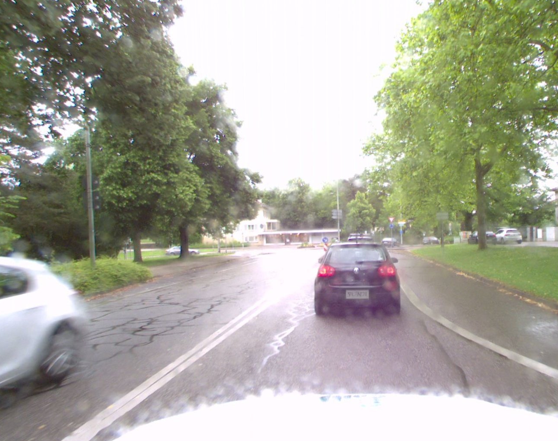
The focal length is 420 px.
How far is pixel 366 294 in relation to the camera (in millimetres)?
7599

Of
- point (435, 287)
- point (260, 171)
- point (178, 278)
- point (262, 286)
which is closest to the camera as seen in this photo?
point (435, 287)

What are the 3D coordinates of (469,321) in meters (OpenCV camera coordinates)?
(3.45, 1.79, 7.02)

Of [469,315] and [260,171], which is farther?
[260,171]

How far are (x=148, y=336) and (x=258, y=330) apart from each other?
175 cm

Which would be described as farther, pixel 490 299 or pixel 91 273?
pixel 490 299

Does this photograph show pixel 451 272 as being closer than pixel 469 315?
No

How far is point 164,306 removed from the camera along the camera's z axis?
35.1ft

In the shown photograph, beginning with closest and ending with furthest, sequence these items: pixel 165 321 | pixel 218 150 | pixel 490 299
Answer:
1. pixel 165 321
2. pixel 490 299
3. pixel 218 150

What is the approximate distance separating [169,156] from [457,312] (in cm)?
2463

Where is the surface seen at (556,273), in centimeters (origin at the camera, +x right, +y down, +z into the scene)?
(855, 159, 1161)

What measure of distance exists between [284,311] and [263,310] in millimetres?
476

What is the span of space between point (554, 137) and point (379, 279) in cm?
1875

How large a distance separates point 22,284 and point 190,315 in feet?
14.7

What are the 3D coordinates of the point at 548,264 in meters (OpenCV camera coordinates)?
(9.93, 1.59, 13.91)

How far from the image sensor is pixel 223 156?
3610 cm

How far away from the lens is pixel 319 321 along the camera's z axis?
25.3ft

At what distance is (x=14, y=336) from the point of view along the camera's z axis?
4476mm

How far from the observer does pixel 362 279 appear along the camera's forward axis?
7.64 metres

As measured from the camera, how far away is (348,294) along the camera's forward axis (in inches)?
301

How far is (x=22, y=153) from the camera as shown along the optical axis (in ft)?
135

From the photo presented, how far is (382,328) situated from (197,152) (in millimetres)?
30024

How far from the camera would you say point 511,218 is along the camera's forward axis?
5825cm
